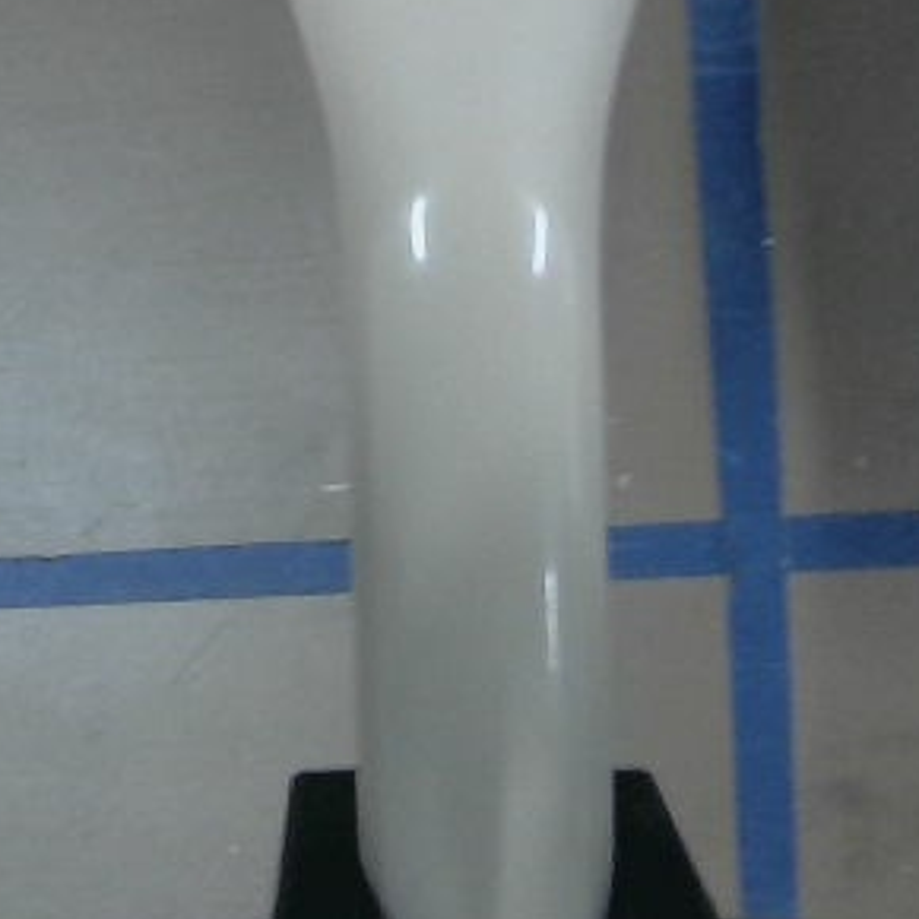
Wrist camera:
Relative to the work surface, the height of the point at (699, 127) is 0.0 inches.
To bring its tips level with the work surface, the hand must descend 3.3 inches.
